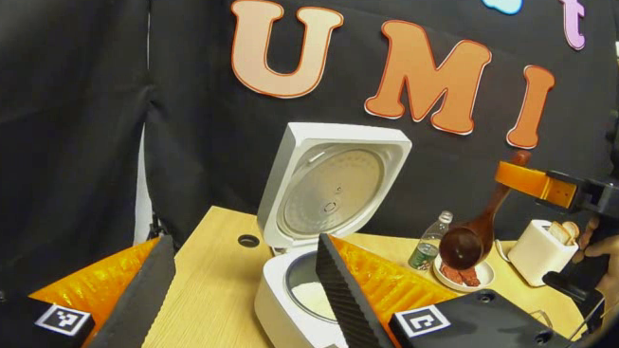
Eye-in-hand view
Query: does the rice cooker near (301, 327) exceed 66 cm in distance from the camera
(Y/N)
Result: N
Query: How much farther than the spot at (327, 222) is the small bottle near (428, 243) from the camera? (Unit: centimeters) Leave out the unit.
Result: 12.6
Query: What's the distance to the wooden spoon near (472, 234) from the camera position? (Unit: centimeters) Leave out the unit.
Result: 39.6
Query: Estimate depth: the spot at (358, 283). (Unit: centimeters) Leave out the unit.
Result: 11.5
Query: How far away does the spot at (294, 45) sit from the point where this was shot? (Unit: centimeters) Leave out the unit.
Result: 78.4
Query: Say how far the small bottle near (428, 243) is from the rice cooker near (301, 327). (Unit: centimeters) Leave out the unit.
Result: 40.8
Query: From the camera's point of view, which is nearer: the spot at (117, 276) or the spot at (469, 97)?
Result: spot at (117, 276)
